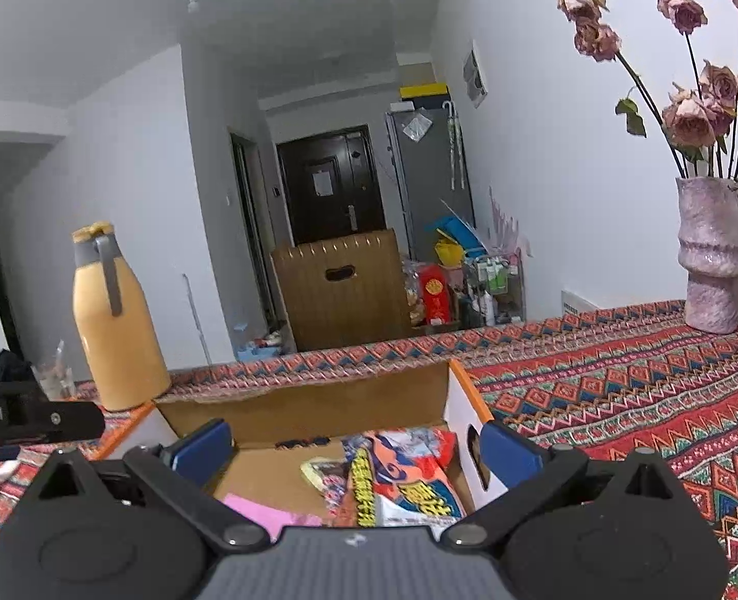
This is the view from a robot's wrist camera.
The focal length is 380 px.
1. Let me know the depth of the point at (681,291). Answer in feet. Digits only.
2.2
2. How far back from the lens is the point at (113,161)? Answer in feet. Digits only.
8.0
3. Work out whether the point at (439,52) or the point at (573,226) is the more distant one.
point at (439,52)
